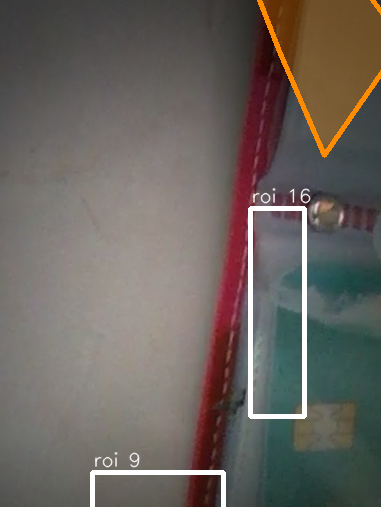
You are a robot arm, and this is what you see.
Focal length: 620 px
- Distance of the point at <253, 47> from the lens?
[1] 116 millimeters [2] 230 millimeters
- 1
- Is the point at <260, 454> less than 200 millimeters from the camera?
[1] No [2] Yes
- 2
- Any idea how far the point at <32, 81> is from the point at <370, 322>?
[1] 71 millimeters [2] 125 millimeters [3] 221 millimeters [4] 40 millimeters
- 1
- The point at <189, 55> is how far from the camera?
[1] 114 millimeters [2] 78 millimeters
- 1
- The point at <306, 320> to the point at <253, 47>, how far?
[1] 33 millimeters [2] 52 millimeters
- 2
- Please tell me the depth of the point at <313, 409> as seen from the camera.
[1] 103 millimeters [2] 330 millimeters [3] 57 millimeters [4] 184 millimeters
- 1
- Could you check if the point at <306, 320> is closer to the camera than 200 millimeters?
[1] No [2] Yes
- 2
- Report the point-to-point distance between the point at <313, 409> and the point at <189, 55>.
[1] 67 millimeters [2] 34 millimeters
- 1
